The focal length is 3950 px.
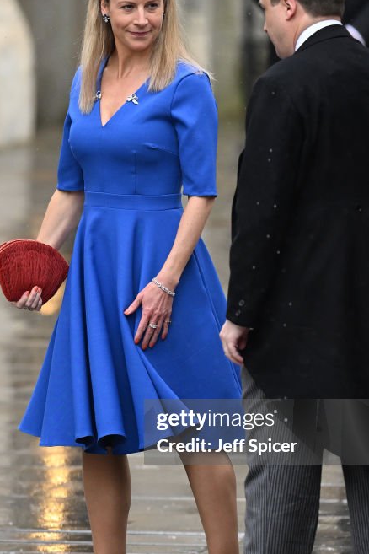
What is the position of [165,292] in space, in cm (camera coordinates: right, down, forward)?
(-5, 4, 1066)

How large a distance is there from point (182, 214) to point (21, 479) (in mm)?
4329

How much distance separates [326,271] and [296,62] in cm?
52

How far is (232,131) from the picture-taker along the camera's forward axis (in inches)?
1320

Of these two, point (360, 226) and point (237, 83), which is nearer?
point (360, 226)

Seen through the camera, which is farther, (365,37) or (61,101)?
(61,101)

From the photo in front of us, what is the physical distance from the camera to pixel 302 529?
387 inches

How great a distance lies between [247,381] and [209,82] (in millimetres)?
1220

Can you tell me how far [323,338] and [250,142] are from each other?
510 mm

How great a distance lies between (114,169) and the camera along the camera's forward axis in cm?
1081

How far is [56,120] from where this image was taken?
37073 millimetres

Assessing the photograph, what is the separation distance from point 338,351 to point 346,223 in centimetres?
31

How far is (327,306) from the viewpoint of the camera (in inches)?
376

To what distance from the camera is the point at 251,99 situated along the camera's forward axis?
963 cm

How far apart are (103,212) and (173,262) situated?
30cm

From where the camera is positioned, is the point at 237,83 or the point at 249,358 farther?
the point at 237,83

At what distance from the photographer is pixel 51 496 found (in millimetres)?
14446

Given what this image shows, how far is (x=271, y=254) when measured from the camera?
9.55 metres

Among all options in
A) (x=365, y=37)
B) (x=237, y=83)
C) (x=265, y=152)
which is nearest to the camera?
(x=265, y=152)

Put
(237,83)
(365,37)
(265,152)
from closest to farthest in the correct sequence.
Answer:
1. (265,152)
2. (365,37)
3. (237,83)

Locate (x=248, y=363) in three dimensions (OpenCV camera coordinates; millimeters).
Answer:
(160, 216, 9819)

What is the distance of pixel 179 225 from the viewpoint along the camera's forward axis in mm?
10813

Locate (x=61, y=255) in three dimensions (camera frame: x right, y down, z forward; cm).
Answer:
(-35, -6, 1114)
